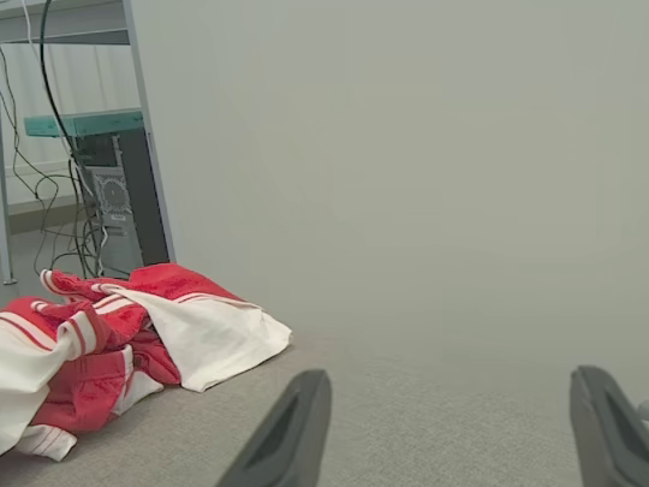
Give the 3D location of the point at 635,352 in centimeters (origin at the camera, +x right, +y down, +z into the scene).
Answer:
(36.0, 12.3, 62.7)

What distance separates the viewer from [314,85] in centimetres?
89.5

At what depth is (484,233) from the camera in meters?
0.74

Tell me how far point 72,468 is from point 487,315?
535 millimetres

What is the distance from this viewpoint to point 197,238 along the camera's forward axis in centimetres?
120.2

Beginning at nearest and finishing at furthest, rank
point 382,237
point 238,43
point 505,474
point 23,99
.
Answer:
point 505,474 → point 382,237 → point 238,43 → point 23,99

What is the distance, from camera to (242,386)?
18.67 inches

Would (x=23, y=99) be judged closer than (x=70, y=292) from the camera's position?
No

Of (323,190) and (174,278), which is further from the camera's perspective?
(323,190)

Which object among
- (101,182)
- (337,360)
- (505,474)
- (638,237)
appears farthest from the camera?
(101,182)

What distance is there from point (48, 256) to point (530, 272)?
6.693 feet

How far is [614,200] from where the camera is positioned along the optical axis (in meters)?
0.62

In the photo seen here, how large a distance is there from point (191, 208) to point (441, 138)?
58.2 centimetres

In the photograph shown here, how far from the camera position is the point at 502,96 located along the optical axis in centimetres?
69.0

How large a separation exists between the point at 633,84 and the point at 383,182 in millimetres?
358

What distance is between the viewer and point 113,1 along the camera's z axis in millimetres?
1247

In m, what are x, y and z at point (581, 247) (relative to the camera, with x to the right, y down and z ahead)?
(0.296, 0.000, 0.654)

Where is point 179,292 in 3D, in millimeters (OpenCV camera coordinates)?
(-124, 45, 548)

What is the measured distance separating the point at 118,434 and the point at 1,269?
2.00m

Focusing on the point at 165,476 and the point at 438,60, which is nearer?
the point at 165,476

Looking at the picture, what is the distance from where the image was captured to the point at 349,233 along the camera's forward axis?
2.996ft

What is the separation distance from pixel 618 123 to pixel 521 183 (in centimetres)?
13.2

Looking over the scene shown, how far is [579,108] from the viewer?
628mm
